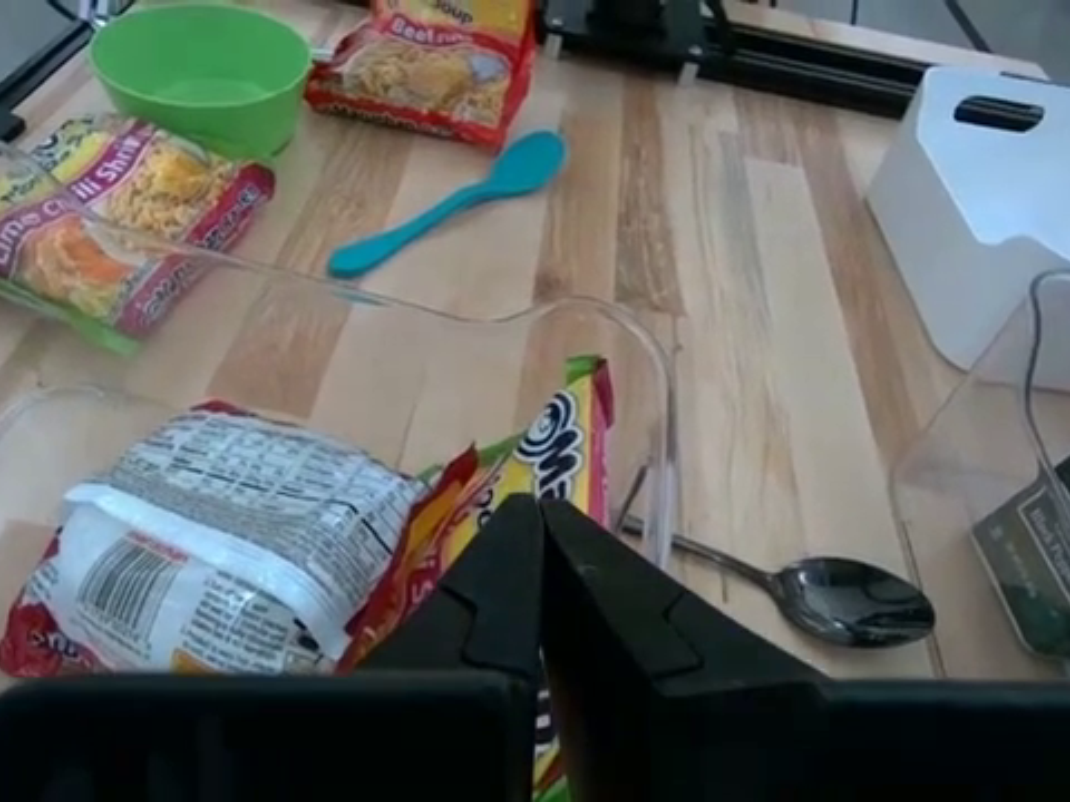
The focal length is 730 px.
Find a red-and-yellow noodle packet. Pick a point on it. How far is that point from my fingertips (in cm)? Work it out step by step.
Where the fingertips would meet: pixel (542, 526), depth ≈ 10.9 cm
Red-and-yellow noodle packet: pixel (424, 74), depth ≈ 44.6 cm
Forward = object depth - fingertip depth = 44.6 - 10.9 = 33.7 cm
Right of the fingertips ≈ -4.0 cm
Down from the fingertips ≈ -22.1 cm
Distance = √(forward² + right² + down²) = √(33.7² + (-4.0)² + (-22.1)²) = 40.5 cm
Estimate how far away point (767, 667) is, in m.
0.058
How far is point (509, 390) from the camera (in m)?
0.339
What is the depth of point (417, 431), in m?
0.318
